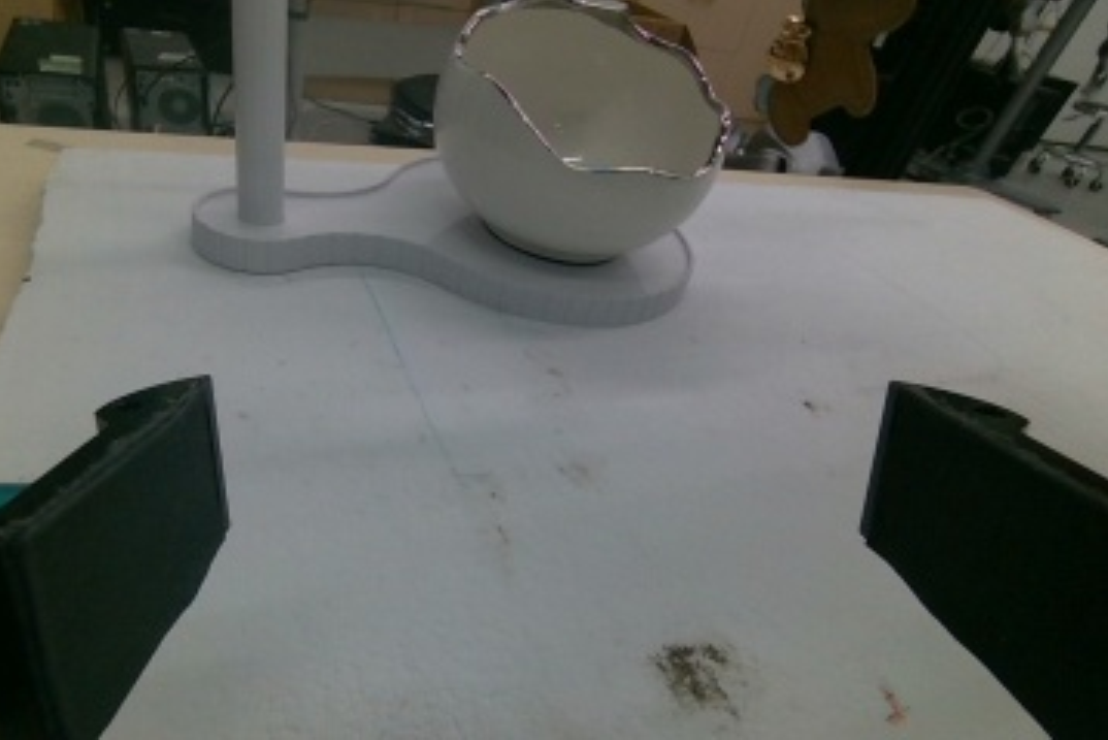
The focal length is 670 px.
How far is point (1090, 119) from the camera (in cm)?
382.3
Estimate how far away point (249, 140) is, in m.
0.27
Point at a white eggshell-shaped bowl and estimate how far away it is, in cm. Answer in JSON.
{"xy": [583, 122], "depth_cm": 36.2}
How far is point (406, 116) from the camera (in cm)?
119.0
